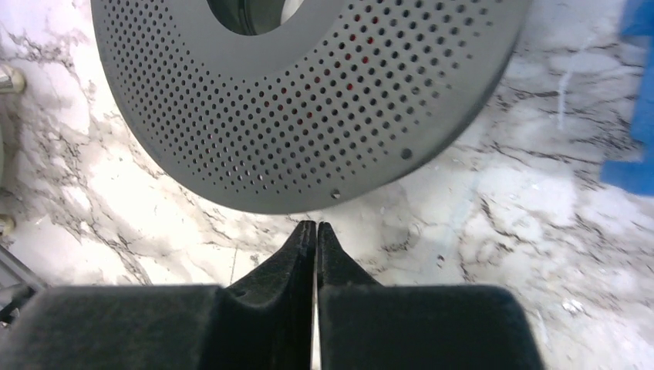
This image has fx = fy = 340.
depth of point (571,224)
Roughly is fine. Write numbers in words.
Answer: one hundred fifty-one millimetres
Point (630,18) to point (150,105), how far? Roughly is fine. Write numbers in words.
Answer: two hundred nine millimetres
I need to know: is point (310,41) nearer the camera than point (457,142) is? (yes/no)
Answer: yes
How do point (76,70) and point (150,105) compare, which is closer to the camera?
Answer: point (150,105)
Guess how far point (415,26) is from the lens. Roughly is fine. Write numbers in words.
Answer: one hundred seven millimetres
